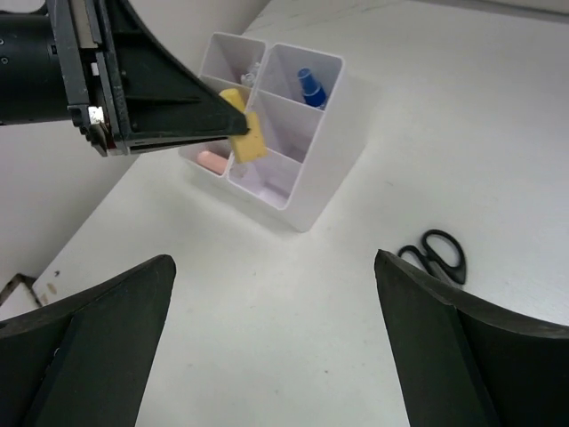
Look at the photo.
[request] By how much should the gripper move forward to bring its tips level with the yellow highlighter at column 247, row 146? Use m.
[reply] approx. 0.113 m
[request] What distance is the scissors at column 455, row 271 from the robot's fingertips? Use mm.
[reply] approx. 254 mm
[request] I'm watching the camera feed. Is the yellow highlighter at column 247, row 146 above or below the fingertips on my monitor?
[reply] above
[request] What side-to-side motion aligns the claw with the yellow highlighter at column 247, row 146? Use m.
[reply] left by 0.021 m
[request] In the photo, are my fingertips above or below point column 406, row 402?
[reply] above
